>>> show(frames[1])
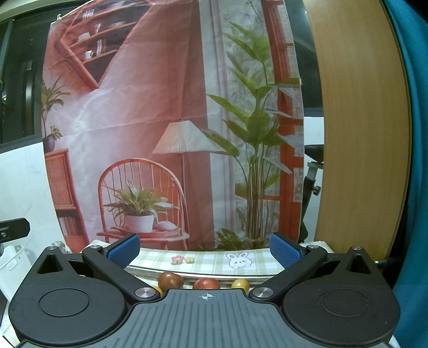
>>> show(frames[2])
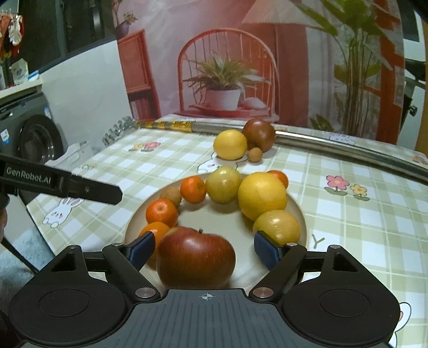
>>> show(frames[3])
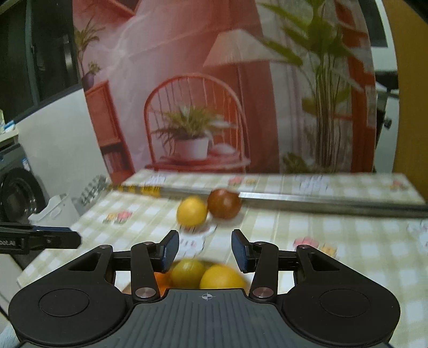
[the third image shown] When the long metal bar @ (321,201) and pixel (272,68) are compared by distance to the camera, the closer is the long metal bar @ (321,201).
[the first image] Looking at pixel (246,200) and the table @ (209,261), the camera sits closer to the table @ (209,261).
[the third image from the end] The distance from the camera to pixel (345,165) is 51.3 cm.
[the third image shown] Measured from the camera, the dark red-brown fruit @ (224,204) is 37.0 cm away.
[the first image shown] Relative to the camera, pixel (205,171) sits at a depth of 79.2 cm.
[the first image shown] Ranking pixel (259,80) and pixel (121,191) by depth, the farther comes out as pixel (121,191).
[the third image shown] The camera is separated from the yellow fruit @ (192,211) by 37.4 cm.
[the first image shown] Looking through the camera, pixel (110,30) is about 63.2 cm away.
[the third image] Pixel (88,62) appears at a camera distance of 70.6 cm.
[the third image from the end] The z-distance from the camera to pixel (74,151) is 78.6 cm.
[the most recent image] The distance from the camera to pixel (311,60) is 48.4 cm.
